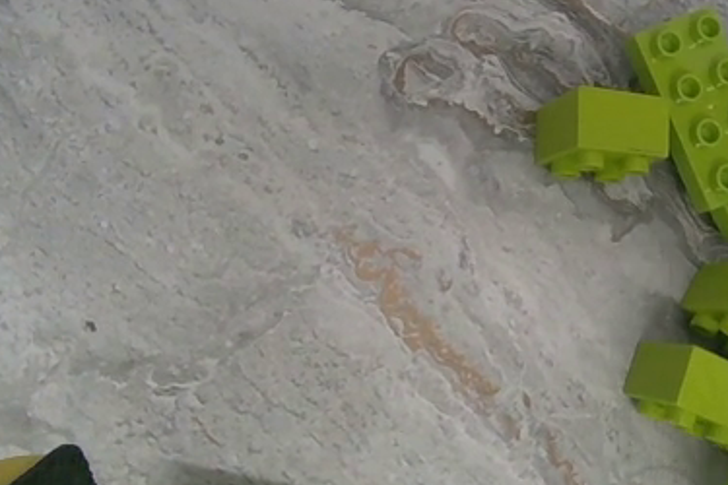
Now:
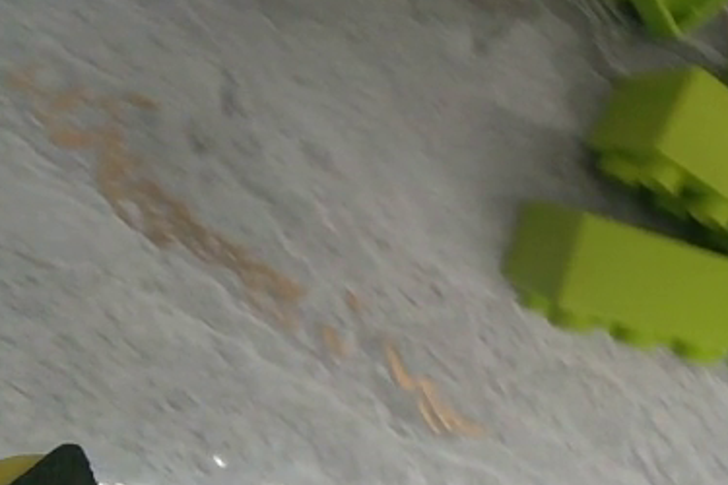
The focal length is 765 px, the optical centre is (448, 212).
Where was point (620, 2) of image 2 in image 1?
[704, 217]
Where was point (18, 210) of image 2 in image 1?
[332, 317]
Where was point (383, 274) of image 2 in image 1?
[548, 383]
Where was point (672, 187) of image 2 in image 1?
out of view
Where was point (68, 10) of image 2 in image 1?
[378, 195]
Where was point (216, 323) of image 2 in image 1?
[441, 406]
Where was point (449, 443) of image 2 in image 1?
out of view
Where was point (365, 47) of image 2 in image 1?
[547, 232]
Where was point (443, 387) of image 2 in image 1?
[582, 470]
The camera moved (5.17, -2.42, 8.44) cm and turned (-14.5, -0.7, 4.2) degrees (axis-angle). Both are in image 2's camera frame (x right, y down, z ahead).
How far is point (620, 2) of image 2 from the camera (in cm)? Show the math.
Match in image 1: (704, 217)
Lens distortion: small
With the camera's turn undone = (704, 217) rotated by (14.5, 0.7, -4.2) degrees = (716, -1)
Disparity in x = 716 − 620 = 96 px
Pixels from centre = 716 − 448 = 268 px
Depth = (focal length × move right − pixels from centre × move ahead) ÷ disparity = (765 × 5.17 − 268 × 8.44) ÷ 96 = (3955.05 − 2261.92) ÷ 96 = 1693.13 ÷ 96 = 17.6 cm
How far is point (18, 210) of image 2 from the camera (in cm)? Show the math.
Match in image 1: (332, 317)
Lens distortion: small
With the camera's turn undone = (332, 317) rotated by (14.5, 0.7, -4.2) degrees = (343, 130)
Disparity in x = 343 − 18 = 325 px
Pixels from centre = 343 − 448 = -105 px
Depth = (focal length × move right − pixels from centre × move ahead) ÷ disparity = (765 × 5.17 − (-105) × 8.44) ÷ 325 = (3955.05 − (-886.2)) ÷ 325 = 4841.25 ÷ 325 = 14.9 cm
